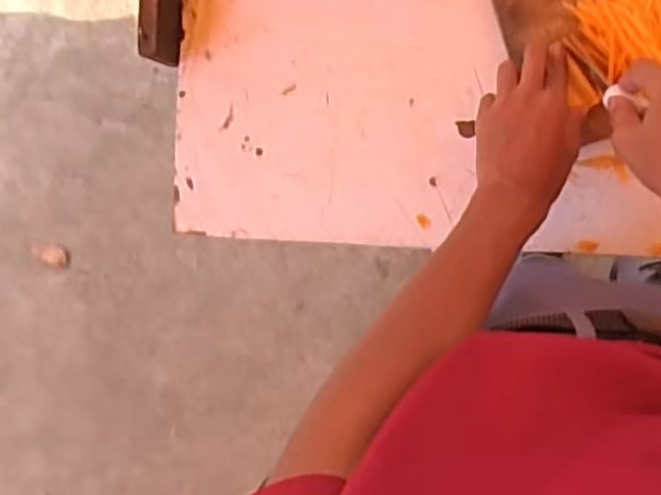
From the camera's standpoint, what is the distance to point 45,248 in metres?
1.534

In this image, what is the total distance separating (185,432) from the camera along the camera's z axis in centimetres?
148.4

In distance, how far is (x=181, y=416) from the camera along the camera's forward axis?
149.1 cm

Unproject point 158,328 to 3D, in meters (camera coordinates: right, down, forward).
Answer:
(-0.316, 0.151, 1.503)

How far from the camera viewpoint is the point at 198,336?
1.485m

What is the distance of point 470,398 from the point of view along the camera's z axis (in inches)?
13.75

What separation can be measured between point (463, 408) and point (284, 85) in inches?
16.31

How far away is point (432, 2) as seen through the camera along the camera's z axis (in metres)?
0.632

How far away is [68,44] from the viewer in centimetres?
152.2

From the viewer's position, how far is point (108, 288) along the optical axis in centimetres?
151.1

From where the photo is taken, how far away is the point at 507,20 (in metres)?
0.612

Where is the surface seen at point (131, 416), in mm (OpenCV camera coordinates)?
(-365, 319, 1508)

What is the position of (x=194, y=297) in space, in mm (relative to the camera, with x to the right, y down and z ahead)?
(-248, 92, 1488)

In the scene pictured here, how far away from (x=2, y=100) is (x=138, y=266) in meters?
0.418
